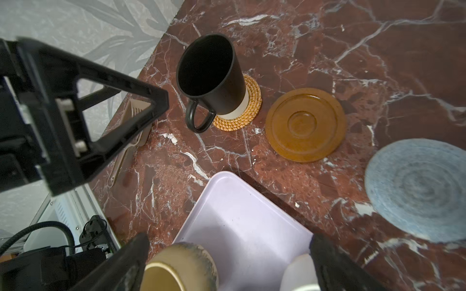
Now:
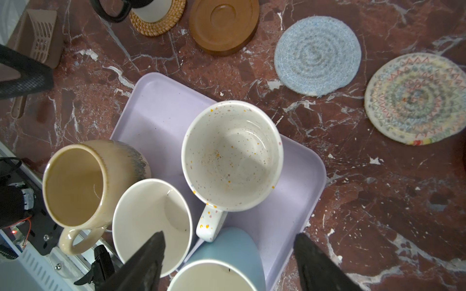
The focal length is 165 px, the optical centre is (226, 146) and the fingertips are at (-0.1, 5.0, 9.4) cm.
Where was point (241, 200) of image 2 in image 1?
out of view
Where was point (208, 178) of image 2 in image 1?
out of view
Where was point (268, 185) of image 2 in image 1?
out of view
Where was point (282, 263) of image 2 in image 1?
out of view
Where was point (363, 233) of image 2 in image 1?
out of view
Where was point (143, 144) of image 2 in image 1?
[211, 240]
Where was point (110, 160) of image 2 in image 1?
[189, 283]
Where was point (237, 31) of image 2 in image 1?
[318, 142]
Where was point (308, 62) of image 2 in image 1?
[415, 195]
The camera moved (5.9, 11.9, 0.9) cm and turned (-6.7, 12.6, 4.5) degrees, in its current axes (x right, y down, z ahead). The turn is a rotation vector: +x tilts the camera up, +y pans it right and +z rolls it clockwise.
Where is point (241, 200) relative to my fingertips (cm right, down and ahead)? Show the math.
Match in image 1: out of view, so can't triangulate
Depth: about 15.1 cm
Right of the camera: about 1.3 cm
Down from the camera: about 4.7 cm
Offset = (right, down, depth) - fingertips = (1.3, 4.7, 15.1) - (-0.1, 5.0, 9.4) = (1.4, -0.3, 5.7) cm
Would the fingertips close on that exact spot? no
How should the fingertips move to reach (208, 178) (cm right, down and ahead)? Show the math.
Match in image 1: out of view, so can't triangulate
Depth: about 18.4 cm
Right of the camera: about -2.1 cm
Down from the camera: about 3.3 cm
Offset = (right, down, depth) - fingertips = (-2.1, 3.3, 18.4) - (-0.1, 5.0, 9.4) = (-2.0, -1.7, 9.0) cm
Would the fingertips close on that exact spot? no
